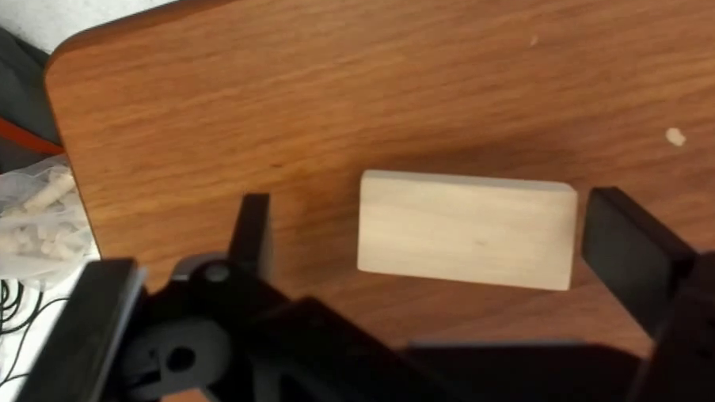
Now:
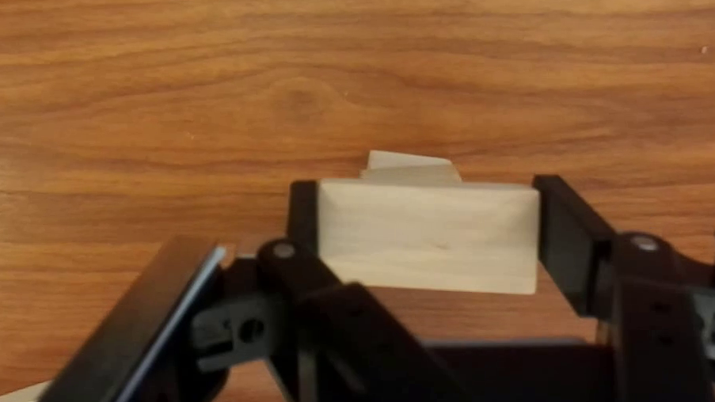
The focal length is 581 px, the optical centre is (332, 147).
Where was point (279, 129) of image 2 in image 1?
out of view
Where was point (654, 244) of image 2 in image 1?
on the gripper
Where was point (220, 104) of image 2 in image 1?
hidden
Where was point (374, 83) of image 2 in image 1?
out of view
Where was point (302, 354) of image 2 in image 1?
on the gripper
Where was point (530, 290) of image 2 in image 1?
moved
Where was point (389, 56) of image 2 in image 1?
out of view
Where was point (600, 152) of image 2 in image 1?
out of view
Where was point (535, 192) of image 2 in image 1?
on the gripper
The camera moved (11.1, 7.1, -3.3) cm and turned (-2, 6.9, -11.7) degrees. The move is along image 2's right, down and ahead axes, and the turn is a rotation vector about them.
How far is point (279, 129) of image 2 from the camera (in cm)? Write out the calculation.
In image 1: out of view, so can't triangulate
Depth by eye ≈ 22.3 cm
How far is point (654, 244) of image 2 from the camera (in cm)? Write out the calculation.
In image 1: it moves with the camera, so can't triangulate
Depth by eye ≈ 12.3 cm
